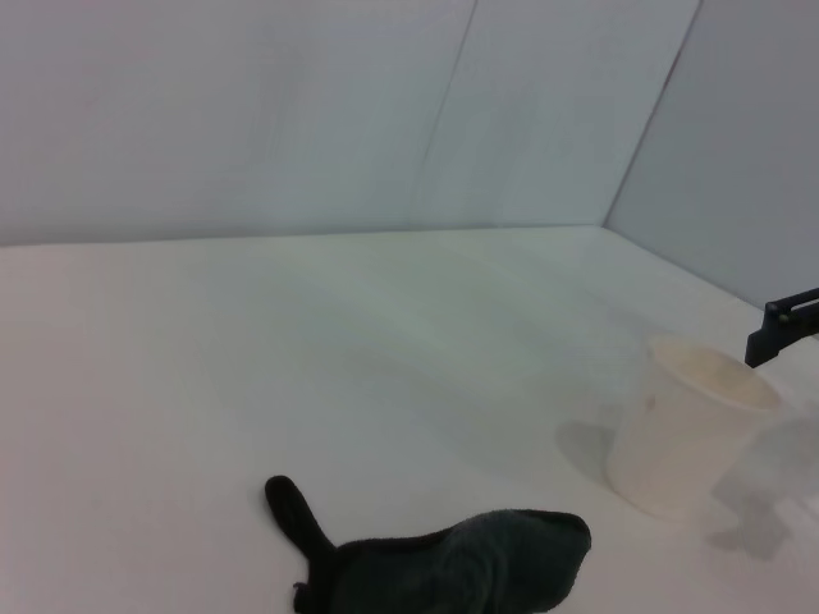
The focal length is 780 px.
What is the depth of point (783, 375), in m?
0.718
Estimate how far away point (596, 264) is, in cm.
84.0
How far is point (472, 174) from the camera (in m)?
0.750
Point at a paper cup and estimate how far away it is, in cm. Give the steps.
Pixel: (685, 429)
Edges: (647, 512), (726, 354)
Span in the image = √((726 - 647)² + (512 - 354)²) = 177 px
Actual span ≈ 9.8 cm
Distance from the camera = focal length · actual span / span in the image = 780 · 9.8 / 177 = 43.2 cm
